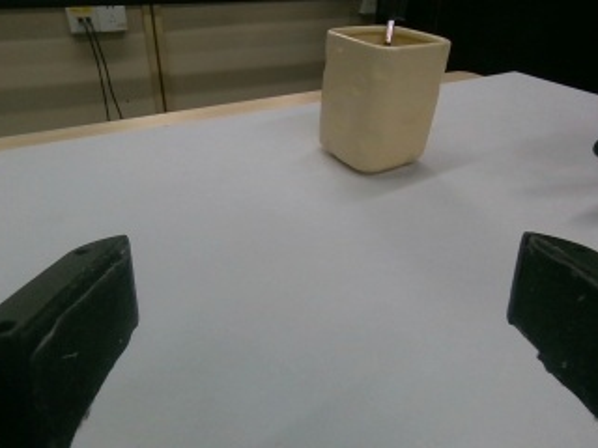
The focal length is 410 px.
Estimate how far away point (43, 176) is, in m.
0.342
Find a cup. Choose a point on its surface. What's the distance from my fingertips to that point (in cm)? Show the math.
Where the fingertips would meet: pixel (317, 250), depth ≈ 11.4 cm
Cup: pixel (382, 98), depth ≈ 31.5 cm
Ahead = object depth - fingertip depth = 31.5 - 11.4 = 20.1 cm
Right of the fingertips ≈ 6.8 cm
Down from the fingertips ≈ -10.6 cm
Straight-line distance = √(ahead² + right² + down²) = √(20.1² + 6.8² + (-10.6)²) = 23.7 cm
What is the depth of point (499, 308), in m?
0.233
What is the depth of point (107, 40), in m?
1.283
